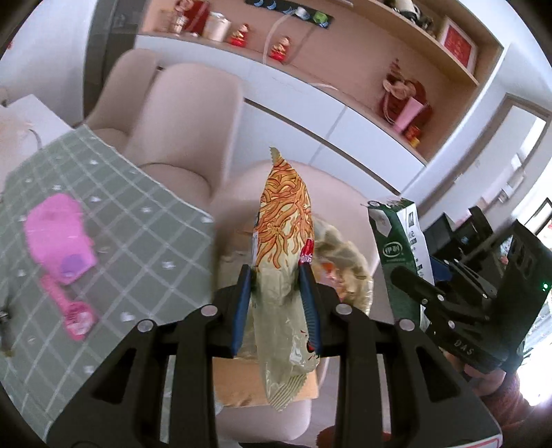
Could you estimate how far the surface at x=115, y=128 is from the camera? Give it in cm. About 80.9 centimetres from the camera.
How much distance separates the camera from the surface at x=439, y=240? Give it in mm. It's 1290 millimetres away.
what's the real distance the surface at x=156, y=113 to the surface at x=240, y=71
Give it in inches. My estimate is 15.2 inches.
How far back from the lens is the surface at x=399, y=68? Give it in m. 0.691 metres or so.
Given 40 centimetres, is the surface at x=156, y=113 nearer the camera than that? No
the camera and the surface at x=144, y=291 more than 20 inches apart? No
